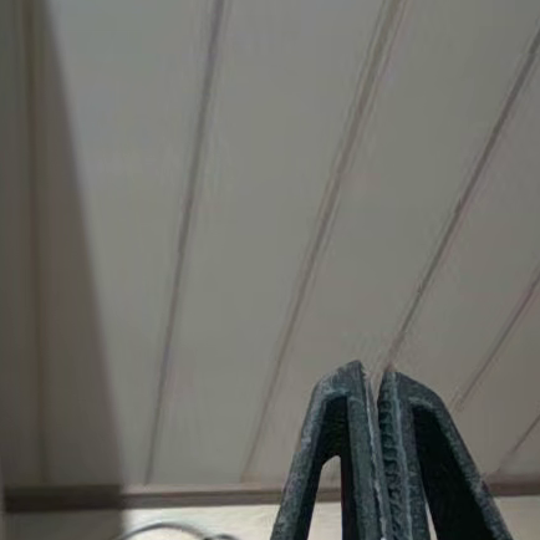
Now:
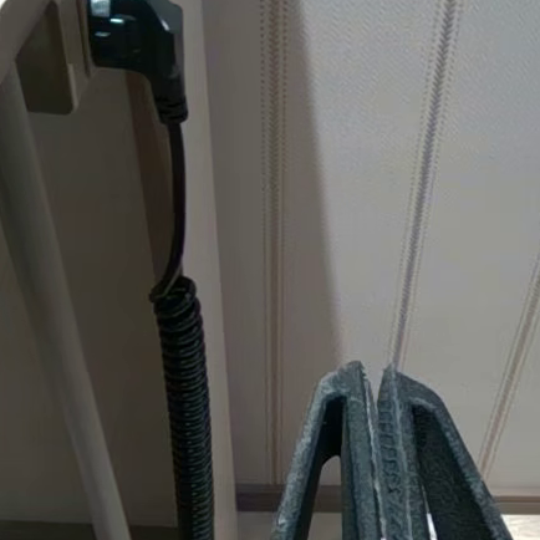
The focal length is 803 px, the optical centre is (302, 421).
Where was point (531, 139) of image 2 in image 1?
[285, 193]
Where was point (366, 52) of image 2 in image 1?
[125, 107]
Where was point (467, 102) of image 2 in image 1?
[224, 157]
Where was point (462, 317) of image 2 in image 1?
[224, 342]
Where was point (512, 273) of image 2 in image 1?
[269, 305]
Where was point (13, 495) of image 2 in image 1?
out of view
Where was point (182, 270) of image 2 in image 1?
out of view
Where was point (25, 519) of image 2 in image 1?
out of view
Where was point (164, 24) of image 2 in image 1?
out of view
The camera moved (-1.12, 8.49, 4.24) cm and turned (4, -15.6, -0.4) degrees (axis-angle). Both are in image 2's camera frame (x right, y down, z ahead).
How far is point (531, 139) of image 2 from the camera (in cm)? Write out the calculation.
Same point in image 1: (285, 193)
Lens distortion: small
With the camera's turn undone = (285, 193) rotated by (-4, 15.6, 0.4) degrees = (508, 247)
Parallax in y = 247 − 139 = 108 px
Pixels from centre = 247 − 421 = -174 px
Depth = (focal length × move down − pixels from centre × move ahead) / parallax = (803 × 8.49 − (-174) × 4.24) / 108 = (6817.47 − (-737.76)) / 108 = 7555.23 / 108 = 70.0 cm
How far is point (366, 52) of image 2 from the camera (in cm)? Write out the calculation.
Same point in image 1: (125, 107)
Lens distortion: small
With the camera's turn undone = (125, 107) rotated by (-4, 15.6, 0.4) degrees = (350, 176)
Parallax in y = 176 − 52 = 124 px
Pixels from centre = 176 − 421 = -245 px
Depth = (focal length × move down − pixels from centre × move ahead) / parallax = (803 × 8.49 − (-245) × 4.24) / 124 = (6817.47 − (-1038.8)) / 124 = 7856.27 / 124 = 63.4 cm
